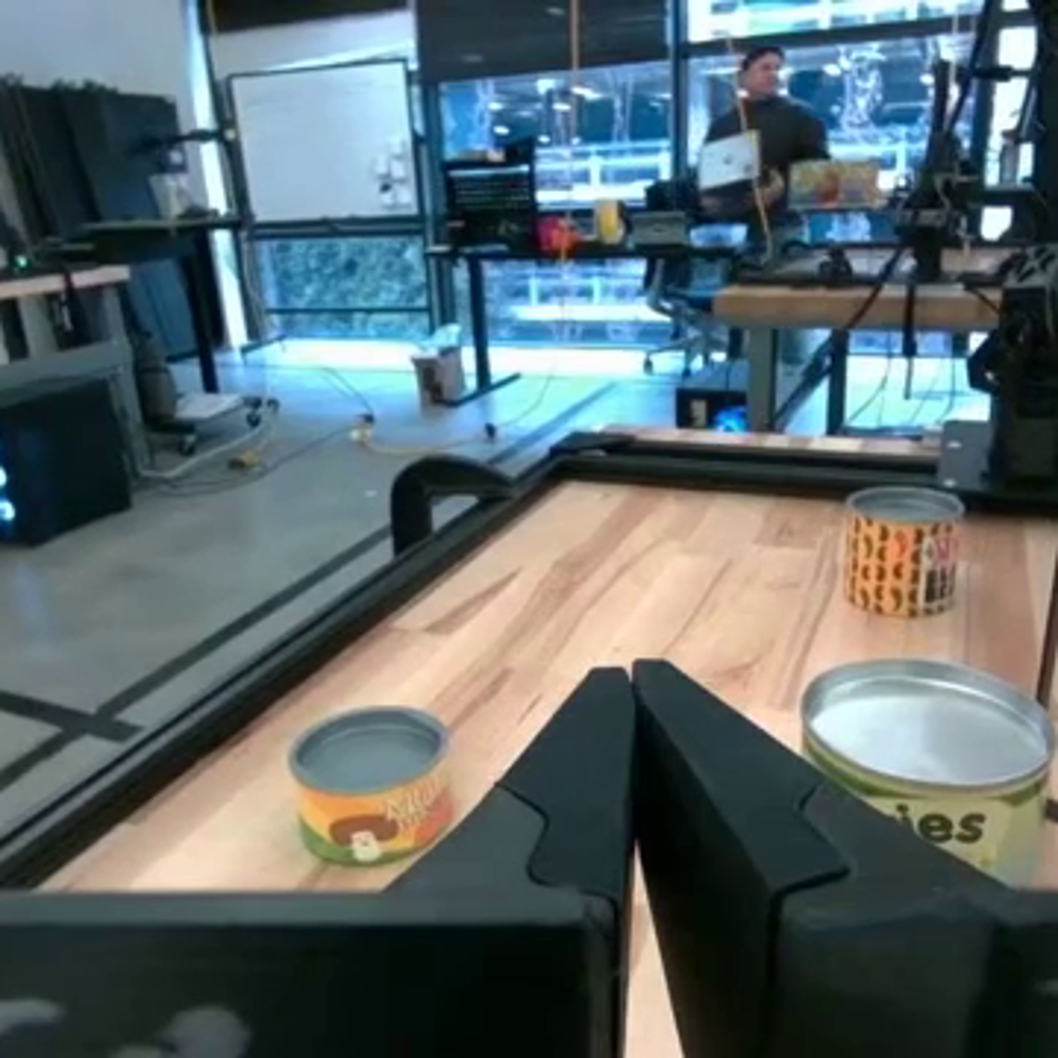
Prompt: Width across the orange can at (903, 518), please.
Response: About 2.4 inches across.

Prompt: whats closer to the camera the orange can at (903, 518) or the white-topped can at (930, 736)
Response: Going with the white-topped can.

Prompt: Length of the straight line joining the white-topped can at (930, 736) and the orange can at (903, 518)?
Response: approx 11.4 inches

